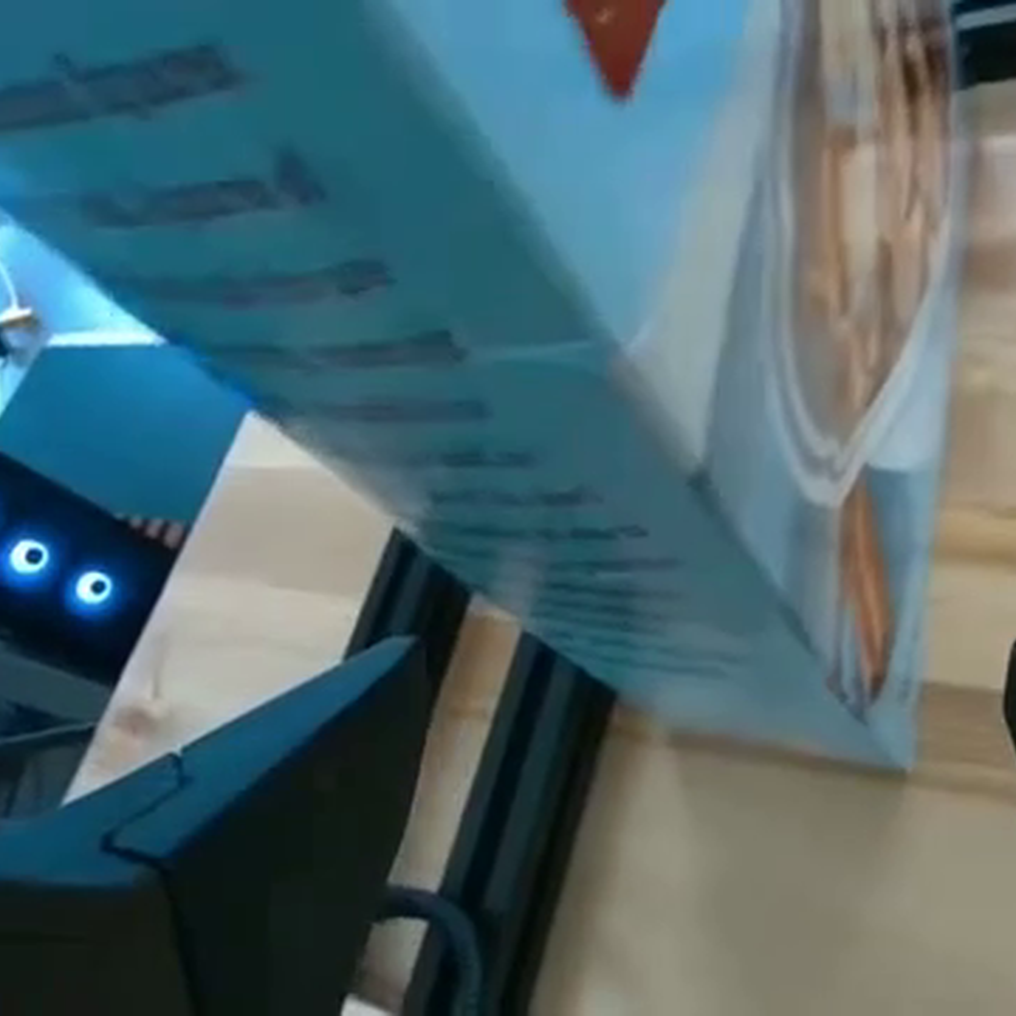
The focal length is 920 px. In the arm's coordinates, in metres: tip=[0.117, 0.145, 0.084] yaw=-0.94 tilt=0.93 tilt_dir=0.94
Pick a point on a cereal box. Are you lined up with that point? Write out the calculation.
Cereal box: pixel (658, 368)
Spot straight below the gripper: (873, 831)
Offset right in the picture ~ 0.006 m (measured in the arm's xy plane; from this camera angle, the point appears left of the landing spot)
Offset up in the picture ~ 0.019 m
Picture right, in the arm's axes = (cos(yaw), sin(yaw)) = (cos(-0.94), sin(-0.94)) = (0.590, -0.808)
Picture up, in the arm's axes = (-sin(yaw), cos(yaw)) = (0.808, 0.590)
Move = offset right * picture right + offset up * picture up = 0.006 * (0.590, -0.808) + 0.019 * (0.808, 0.590) = (0.019, 0.006) m
New position = tip + move = (0.117, 0.145) + (0.019, 0.006) = (0.136, 0.151) m
Distance to move = sqrt(0.019**2 + 0.006**2) = 0.01992 m
Lined up (within 0.02 m)? 0.01992 < 0.02, so yes
